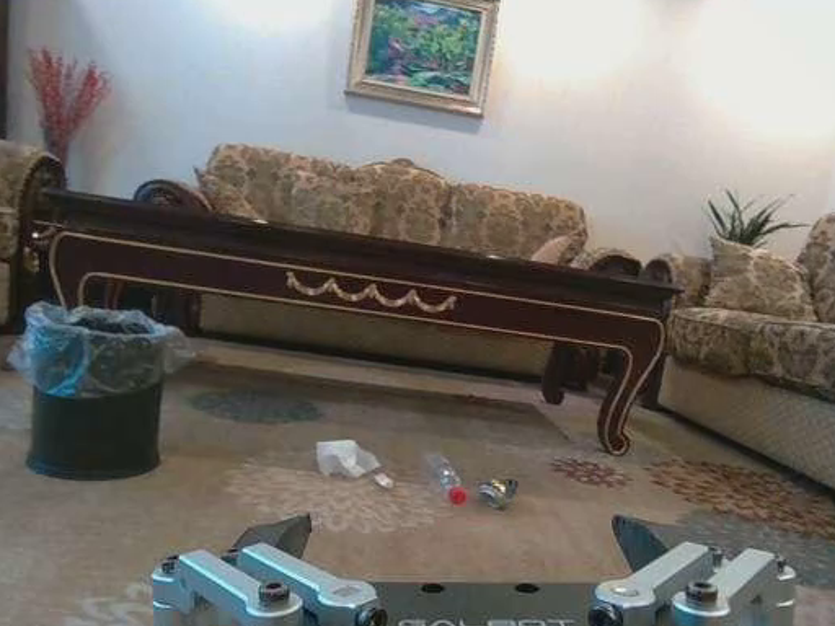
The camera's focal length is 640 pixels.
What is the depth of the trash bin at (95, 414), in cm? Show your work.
True size ≈ 30.5 cm
Opposite edges: (90, 478), (105, 309)
Size in the image = √((105 - 90)² + (478 - 309)²) = 170 px
Distance = focal length × true size / size in the image = 640 × 30.5 / 170 = 114.8 cm
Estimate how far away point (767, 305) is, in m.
2.436
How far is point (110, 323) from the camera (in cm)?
121.1
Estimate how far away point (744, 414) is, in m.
2.066
